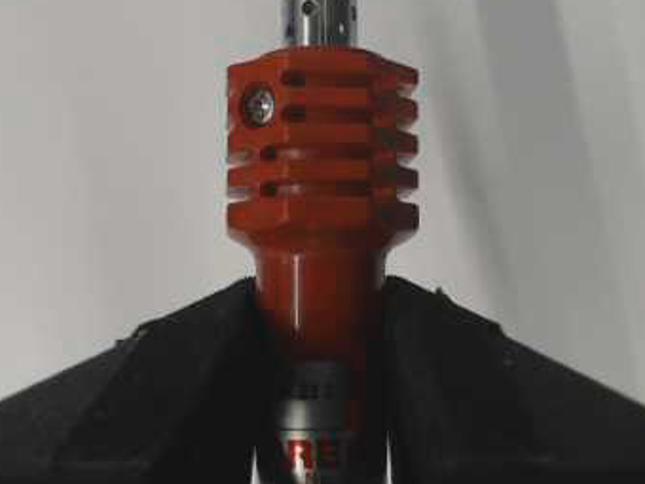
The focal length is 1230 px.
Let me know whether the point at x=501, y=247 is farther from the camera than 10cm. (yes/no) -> Yes.
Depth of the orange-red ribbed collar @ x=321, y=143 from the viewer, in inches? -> 5.7in.
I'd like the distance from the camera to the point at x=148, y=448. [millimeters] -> 88mm.
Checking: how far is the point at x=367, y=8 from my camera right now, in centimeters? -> 20.3cm.
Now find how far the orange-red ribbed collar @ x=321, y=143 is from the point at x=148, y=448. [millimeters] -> 63mm.
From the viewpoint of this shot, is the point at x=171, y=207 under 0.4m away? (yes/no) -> Yes.
